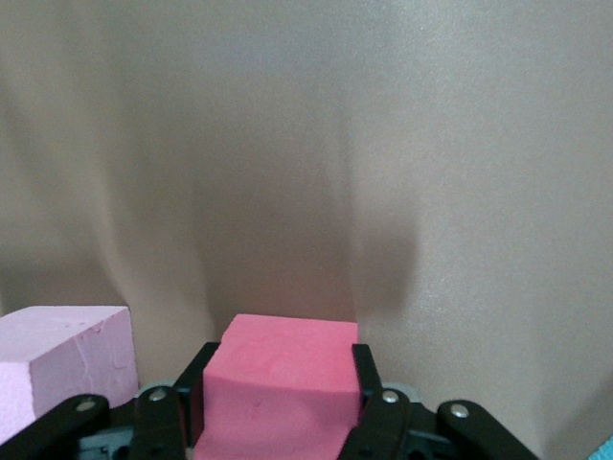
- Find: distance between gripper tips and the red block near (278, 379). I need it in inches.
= 1.5
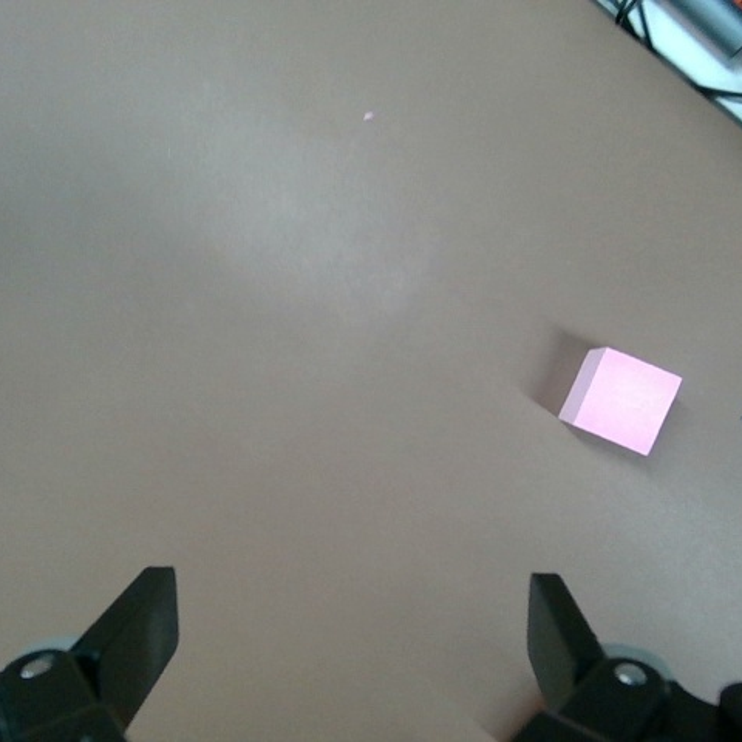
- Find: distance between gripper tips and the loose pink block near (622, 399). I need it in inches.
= 13.0
